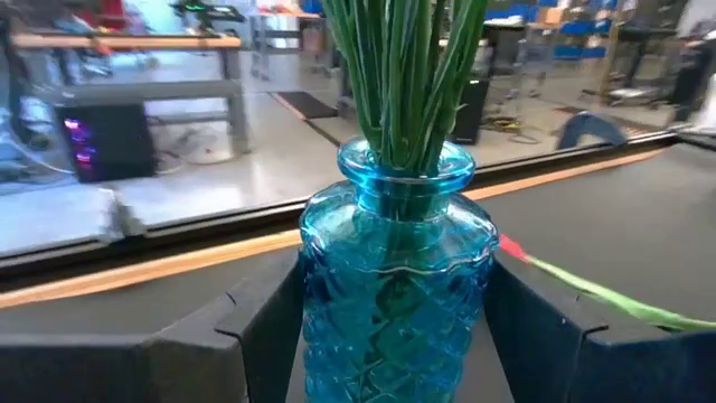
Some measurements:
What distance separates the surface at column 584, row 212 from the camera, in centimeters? Roughly 36.2 cm.
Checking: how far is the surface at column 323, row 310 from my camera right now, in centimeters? 9.3 cm, roughly.
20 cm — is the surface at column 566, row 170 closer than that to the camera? No.
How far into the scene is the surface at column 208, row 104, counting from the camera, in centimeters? About 295.4 cm from the camera.
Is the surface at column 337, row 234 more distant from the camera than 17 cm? No.
